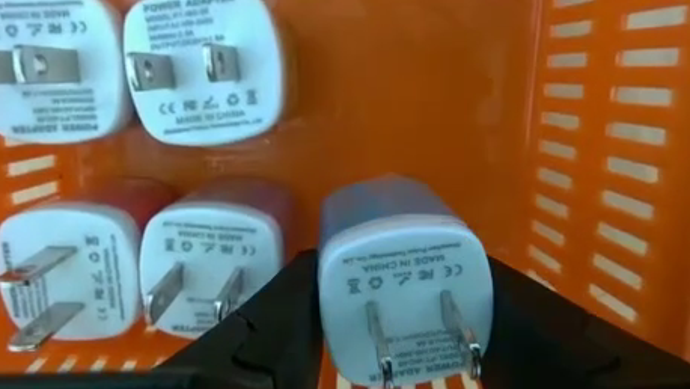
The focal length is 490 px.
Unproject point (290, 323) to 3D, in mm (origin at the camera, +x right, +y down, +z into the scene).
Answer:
(-8, 19, 73)

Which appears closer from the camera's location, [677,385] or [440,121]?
[677,385]

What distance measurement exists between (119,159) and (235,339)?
8.8cm

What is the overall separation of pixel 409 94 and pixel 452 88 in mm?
12

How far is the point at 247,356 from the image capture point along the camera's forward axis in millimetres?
63

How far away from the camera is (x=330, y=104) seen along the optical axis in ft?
0.43

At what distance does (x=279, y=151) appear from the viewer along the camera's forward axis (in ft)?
0.44

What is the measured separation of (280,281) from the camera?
8.8 cm

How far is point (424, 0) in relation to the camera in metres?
0.12

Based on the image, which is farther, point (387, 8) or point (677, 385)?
point (387, 8)

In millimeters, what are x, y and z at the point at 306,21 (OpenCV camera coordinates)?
(-10, -45, 126)

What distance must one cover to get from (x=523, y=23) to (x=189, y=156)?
0.315ft

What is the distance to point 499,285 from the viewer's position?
0.09 m

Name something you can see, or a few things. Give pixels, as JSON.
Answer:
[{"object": "white power adapter", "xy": [399, 282]}, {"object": "orange basket", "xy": [615, 103]}]

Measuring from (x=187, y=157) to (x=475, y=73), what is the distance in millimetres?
81

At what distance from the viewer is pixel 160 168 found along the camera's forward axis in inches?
5.32

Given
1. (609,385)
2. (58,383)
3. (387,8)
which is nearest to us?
(58,383)

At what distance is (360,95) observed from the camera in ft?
0.43
